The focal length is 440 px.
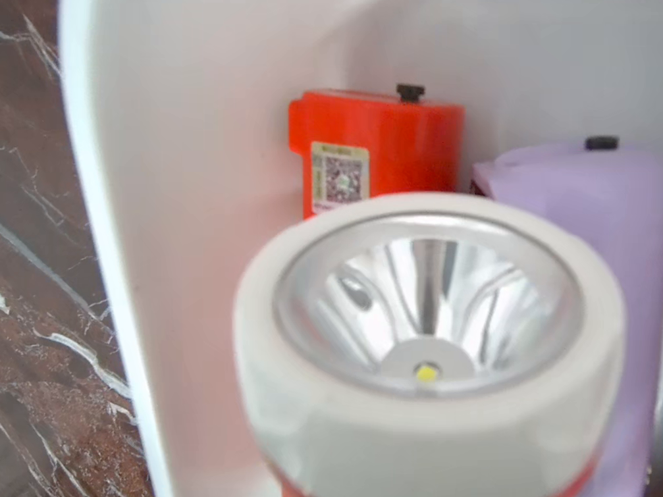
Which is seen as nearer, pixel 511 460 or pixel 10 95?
pixel 511 460

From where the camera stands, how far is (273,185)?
10.8 centimetres

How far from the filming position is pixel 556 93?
9.2cm

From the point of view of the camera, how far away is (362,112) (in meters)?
0.089

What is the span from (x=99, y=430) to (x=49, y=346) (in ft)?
0.167

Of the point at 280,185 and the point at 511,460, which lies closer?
the point at 511,460

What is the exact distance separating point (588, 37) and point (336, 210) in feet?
0.209

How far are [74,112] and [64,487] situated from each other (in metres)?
0.339

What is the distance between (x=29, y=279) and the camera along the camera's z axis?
253mm

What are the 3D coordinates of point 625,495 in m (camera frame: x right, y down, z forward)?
(0.064, 0.050, 0.088)

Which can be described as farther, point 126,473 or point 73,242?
point 126,473

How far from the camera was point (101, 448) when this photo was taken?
29.1 centimetres

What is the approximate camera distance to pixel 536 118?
3.80 inches

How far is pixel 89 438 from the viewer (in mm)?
293

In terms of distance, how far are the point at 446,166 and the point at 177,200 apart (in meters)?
0.054

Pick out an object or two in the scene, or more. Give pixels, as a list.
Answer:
- white-headed torch (429, 340)

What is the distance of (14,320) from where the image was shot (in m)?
0.280

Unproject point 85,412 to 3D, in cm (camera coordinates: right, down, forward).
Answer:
(-13.1, 8.4, 28.2)
